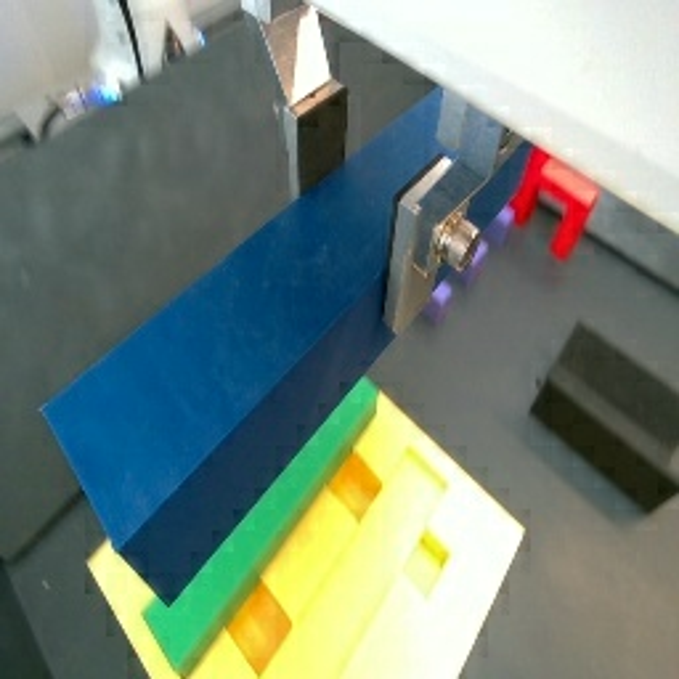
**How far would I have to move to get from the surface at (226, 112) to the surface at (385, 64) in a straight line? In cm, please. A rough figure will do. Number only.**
25

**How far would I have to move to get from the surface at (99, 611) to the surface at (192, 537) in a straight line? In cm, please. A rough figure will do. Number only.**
29

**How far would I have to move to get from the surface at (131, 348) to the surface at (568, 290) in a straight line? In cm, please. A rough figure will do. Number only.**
51

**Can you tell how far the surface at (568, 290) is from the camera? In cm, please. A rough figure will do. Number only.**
50

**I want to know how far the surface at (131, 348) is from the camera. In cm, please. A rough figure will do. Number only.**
12

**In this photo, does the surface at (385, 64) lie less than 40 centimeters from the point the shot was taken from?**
no

